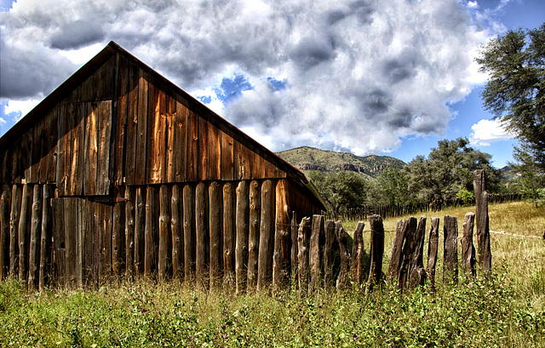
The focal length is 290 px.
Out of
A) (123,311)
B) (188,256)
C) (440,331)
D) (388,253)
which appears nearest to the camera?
(440,331)

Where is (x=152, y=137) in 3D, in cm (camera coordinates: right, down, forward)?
(-261, -80, 635)

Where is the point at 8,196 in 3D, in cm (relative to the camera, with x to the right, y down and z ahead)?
(-654, 57, 721)

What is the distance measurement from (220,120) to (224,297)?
3476 mm

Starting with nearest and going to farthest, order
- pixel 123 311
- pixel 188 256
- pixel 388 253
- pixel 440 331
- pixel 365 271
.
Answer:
pixel 440 331
pixel 123 311
pixel 365 271
pixel 188 256
pixel 388 253

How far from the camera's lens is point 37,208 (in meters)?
6.94

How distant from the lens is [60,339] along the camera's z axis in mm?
3877

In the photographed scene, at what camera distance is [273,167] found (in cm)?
566

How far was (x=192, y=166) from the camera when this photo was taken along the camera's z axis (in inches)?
240

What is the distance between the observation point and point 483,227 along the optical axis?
185 inches

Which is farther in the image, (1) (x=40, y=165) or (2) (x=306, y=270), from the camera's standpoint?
(1) (x=40, y=165)

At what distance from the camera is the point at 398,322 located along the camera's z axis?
3.36 m

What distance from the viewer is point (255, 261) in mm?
5668

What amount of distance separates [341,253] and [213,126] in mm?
3521

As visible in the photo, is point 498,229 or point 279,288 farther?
point 498,229

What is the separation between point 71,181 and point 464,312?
779 cm

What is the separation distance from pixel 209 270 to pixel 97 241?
2790 millimetres

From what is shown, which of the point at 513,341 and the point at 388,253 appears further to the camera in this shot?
the point at 388,253

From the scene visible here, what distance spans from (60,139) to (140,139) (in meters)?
2.16

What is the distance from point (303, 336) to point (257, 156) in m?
3.29

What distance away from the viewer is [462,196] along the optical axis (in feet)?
95.7

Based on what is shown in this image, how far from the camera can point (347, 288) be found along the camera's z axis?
4.73 metres

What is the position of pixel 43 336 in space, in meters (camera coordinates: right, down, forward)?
(-3.13, 2.22, 3.97)
